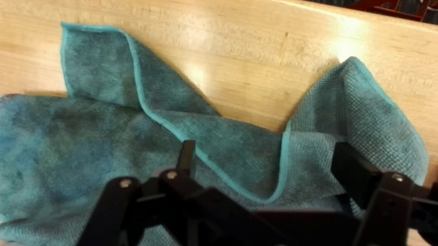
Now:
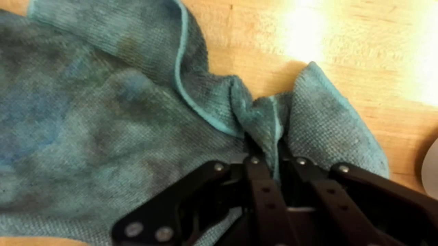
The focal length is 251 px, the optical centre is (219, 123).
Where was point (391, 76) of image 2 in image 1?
[420, 100]
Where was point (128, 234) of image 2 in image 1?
on the gripper
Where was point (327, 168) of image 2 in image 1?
moved
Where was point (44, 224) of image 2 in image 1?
hidden
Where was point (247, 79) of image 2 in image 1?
[293, 91]
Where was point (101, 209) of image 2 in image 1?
hidden
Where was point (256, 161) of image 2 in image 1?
on the gripper
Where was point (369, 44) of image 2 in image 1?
[402, 71]
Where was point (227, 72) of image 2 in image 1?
[277, 84]
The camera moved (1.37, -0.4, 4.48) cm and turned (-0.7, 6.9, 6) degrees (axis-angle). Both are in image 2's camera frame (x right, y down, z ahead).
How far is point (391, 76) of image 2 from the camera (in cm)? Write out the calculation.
Match in image 1: (420, 100)
Lens distortion: small
Without the rotation = (420, 100) rotated by (0.7, -6.9, -6) degrees = (372, 81)
Disparity in x = 372 - 391 = -19 px
Pixels from centre = 372 - 219 = 153 px
Depth = (focal length * move right - pixels from centre * move ahead) / disparity = (251 * 1.37 - 153 * 4.48) / (-19) = (343.87 - 685.44) / (-19) = -341.57 / (-19) = 18.0 cm
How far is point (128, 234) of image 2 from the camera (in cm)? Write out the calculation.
Match in image 1: it moves with the camera, so can't triangulate
Depth by eye ~ 7.9 cm
